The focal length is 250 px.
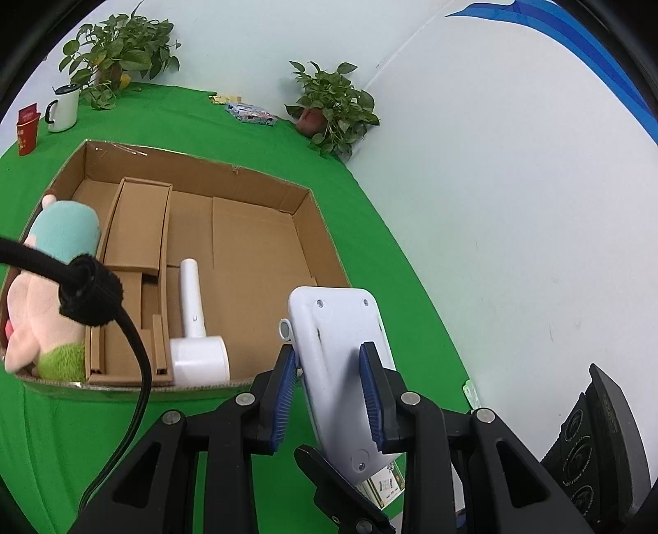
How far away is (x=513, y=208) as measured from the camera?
0.499 metres

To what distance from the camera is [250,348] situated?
290mm

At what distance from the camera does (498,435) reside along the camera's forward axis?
5.3cm

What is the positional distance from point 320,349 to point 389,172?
0.855 m

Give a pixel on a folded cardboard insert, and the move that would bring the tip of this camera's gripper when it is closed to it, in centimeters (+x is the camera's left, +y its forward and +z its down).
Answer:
[138,226], offset (22.0, 9.4, -10.3)

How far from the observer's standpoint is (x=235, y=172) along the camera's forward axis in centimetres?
38.0

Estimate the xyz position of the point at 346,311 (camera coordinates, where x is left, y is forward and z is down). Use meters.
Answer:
(-0.008, 0.133, 0.013)

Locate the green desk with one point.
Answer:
(62, 431)

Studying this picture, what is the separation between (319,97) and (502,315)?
3.113 ft

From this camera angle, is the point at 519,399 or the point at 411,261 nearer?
the point at 519,399

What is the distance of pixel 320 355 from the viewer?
0.373 ft

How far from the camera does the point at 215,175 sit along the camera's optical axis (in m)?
0.367

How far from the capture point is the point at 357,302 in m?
0.141

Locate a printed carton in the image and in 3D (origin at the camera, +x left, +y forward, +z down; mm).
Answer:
(385, 485), at (-67, 234, 243)

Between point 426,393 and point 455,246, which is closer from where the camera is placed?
point 426,393

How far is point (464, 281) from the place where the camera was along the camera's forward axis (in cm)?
60.8

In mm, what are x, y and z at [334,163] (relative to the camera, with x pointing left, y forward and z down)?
(-18, 923, -486)

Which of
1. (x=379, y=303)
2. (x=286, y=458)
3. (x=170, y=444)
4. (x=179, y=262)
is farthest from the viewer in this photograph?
(x=379, y=303)

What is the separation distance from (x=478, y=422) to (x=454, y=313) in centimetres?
63.6

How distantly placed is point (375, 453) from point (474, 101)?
900 mm

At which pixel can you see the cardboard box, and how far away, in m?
(321, 230), 0.421 m
